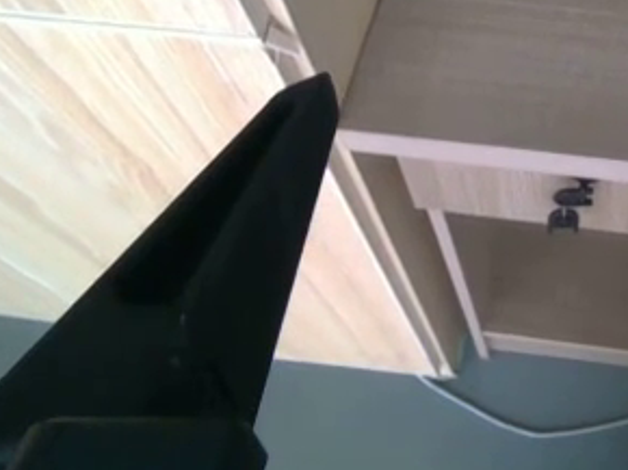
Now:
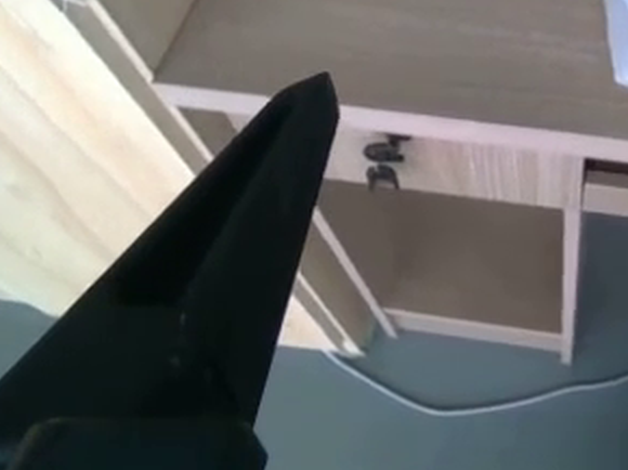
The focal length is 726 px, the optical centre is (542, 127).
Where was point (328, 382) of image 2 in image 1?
[417, 404]
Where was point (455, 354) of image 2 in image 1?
[549, 374]
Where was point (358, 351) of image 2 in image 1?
[451, 374]
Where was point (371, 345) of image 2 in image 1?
[462, 367]
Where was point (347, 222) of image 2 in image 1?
[468, 250]
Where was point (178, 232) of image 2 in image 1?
on the gripper
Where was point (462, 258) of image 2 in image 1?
[559, 278]
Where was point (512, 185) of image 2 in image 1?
out of view
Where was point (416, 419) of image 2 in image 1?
[515, 442]
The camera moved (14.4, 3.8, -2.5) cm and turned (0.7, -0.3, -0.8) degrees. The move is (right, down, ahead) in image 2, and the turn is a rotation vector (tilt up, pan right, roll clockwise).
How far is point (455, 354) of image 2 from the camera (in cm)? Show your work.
Same point in image 1: (549, 374)
Lens distortion: small
Corrected for the turn = (549, 374) rotated by (-0.7, 0.3, 0.8) degrees = (549, 384)
Parallax in x = 549 − 455 = 94 px
Pixels from centre = 549 − 542 = 7 px
Depth = (focal length × move right − pixels from centre × move ahead) ÷ parallax = (726 × 14.4 − 7 × (-2.5)) ÷ 94 = (10454.4 − (-17.5)) ÷ 94 = 10471.9 ÷ 94 = 111.4 cm
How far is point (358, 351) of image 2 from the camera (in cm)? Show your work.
Same point in image 1: (451, 374)
Lens distortion: small
Corrected for the turn = (451, 374) rotated by (-0.7, 0.3, 0.8) degrees = (451, 382)
Parallax in x = 451 − 358 = 93 px
Pixels from centre = 451 − 542 = -91 px
Depth = (focal length × move right − pixels from centre × move ahead) ÷ parallax = (726 × 14.4 − (-91) × (-2.5)) ÷ 93 = (10454.4 − 227.5) ÷ 93 = 10226.9 ÷ 93 = 110.0 cm
